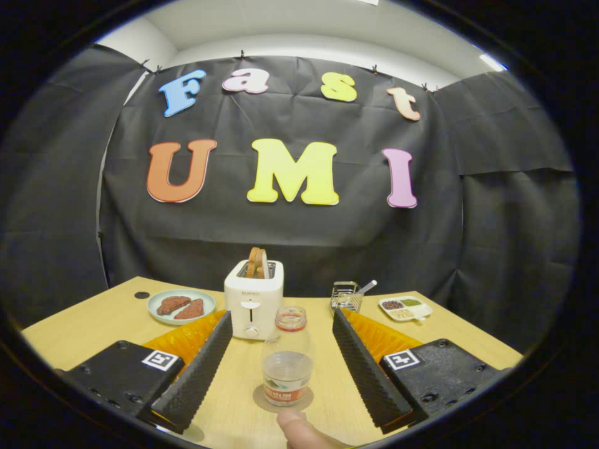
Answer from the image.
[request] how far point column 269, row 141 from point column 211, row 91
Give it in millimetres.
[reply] 498
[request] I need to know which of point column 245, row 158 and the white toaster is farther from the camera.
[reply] point column 245, row 158
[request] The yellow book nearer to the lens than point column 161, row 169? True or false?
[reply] no yellow book in view
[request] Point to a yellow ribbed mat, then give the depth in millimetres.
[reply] yellow ribbed mat not visible
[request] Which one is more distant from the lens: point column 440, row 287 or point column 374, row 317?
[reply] point column 440, row 287
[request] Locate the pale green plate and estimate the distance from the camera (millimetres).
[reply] column 181, row 307, 464 millimeters
